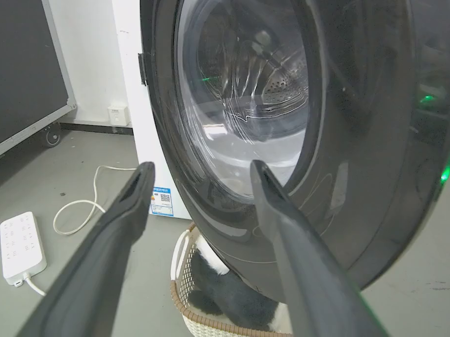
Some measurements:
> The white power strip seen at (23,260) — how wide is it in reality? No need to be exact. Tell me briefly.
My estimate is 11 cm.
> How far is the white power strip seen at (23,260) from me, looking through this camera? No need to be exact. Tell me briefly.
62 cm, roughly.
